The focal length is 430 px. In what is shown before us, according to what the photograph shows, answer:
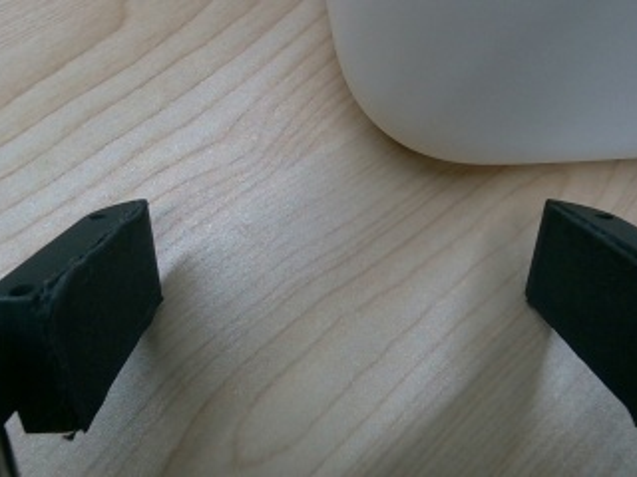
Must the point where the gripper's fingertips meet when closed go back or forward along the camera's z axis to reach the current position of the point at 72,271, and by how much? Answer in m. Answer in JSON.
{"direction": "back", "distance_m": 0.045}

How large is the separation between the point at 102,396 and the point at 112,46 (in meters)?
0.108

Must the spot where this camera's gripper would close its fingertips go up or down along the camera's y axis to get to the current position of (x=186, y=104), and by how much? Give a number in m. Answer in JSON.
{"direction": "up", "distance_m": 0.034}

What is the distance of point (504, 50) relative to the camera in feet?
0.258

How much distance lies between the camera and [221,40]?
133 mm

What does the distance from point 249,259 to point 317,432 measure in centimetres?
4.5

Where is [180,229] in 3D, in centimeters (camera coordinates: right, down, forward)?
(-3.6, -0.2, 11.2)

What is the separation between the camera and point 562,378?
0.107m

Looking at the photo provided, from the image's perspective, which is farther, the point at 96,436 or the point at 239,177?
the point at 239,177

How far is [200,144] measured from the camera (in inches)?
4.74

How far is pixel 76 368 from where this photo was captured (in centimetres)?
6.3

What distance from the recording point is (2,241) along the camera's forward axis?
0.107 m

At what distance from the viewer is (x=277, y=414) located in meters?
0.100

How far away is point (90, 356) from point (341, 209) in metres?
0.070

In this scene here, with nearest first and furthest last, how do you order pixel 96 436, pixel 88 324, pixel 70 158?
1. pixel 88 324
2. pixel 96 436
3. pixel 70 158

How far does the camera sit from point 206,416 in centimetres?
9.9

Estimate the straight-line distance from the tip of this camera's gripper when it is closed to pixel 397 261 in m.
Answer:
0.020

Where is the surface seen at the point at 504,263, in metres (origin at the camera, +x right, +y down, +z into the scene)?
(0.050, 0.007, 0.116)

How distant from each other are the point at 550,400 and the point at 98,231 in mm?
108

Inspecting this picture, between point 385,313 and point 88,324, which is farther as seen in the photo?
point 385,313

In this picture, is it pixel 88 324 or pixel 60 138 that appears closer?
pixel 88 324

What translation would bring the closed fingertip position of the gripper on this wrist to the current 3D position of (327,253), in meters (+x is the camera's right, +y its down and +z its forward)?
(-0.002, 0.008, 0.005)

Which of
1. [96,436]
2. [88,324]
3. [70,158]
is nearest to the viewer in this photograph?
[88,324]

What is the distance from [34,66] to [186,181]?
0.201ft

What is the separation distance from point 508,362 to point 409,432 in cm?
3.1

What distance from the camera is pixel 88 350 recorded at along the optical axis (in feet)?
0.218

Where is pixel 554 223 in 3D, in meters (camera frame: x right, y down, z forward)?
(0.047, -0.003, 0.086)
